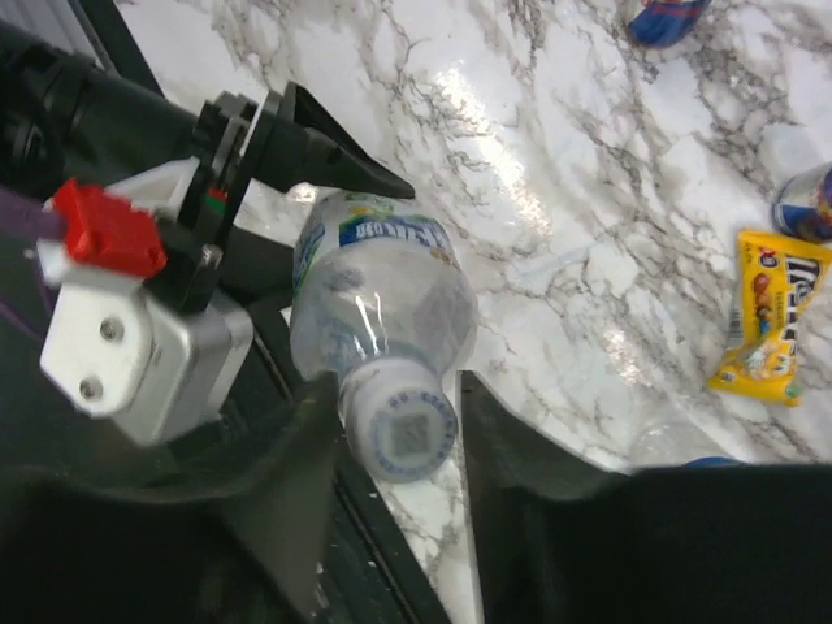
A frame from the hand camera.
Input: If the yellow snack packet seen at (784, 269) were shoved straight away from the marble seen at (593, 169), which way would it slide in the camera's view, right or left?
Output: right
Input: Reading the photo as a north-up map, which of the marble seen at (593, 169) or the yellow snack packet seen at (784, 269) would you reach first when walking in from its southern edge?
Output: the yellow snack packet
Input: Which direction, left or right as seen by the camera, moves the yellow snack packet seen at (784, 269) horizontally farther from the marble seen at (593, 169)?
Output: right
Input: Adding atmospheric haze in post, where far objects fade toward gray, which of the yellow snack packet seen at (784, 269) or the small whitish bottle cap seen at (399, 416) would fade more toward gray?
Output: the yellow snack packet
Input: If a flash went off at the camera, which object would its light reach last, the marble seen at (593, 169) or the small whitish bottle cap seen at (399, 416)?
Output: the marble
